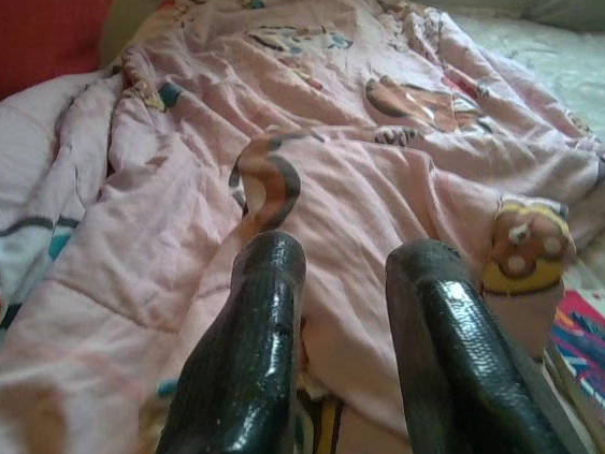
[request] Is the surface at 92,412 nearer the camera than the surface at 463,336, or is it the reverse? Answer in a sentence.
[reply] Of the surface at 92,412 and the surface at 463,336, the lower depth value goes to the surface at 463,336.
[request] Range to the surface at 510,292, in centimetres? Answer in a sentence.
[reply] Relative to the camera, the surface at 510,292 sits at a depth of 27.2 cm.
[request] Next: depth of the surface at 390,151 minus depth of the surface at 520,213. Report lengths in centimetres. Answer in a sentence.
[reply] Depth-wise, the surface at 390,151 exceeds the surface at 520,213 by 6.5 cm.
[request] I need to know which is nearer the camera, the surface at 117,389 or the surface at 2,77. Answer in a sentence.
[reply] Checking the surface at 117,389 against the surface at 2,77, the one with less depth is the surface at 117,389.
